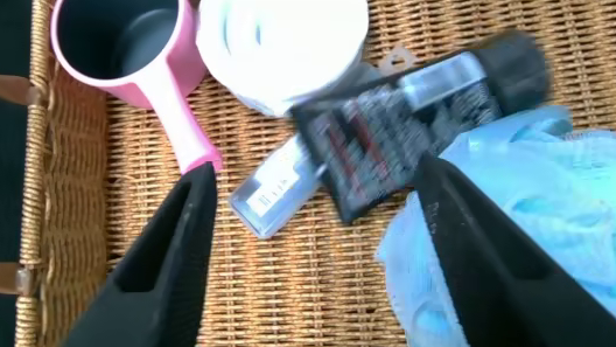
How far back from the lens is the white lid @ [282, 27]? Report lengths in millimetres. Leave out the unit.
242

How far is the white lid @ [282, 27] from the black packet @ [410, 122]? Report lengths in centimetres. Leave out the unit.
10

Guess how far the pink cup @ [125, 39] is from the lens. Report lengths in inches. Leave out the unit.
10

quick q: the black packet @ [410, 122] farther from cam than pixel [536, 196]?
Yes.

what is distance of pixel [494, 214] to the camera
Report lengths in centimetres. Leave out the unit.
9

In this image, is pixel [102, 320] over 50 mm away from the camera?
Yes.

